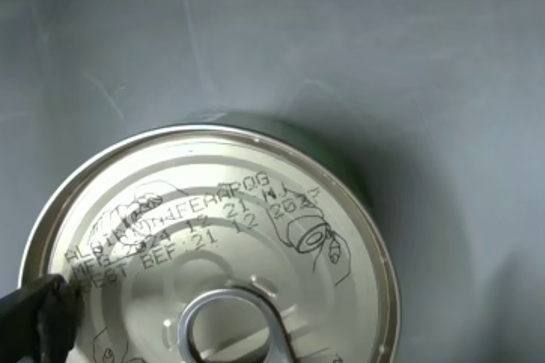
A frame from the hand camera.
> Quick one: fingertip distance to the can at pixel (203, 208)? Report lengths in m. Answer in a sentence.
The separation between the fingertips and the can measures 0.028 meters.
